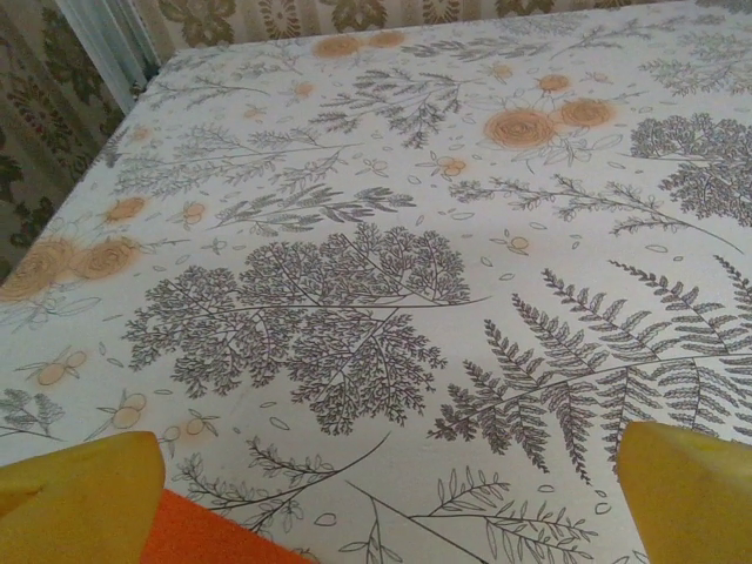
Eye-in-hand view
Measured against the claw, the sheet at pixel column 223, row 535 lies left.
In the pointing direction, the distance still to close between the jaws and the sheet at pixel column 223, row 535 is 3 cm.
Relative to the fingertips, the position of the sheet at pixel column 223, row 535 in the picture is lower.
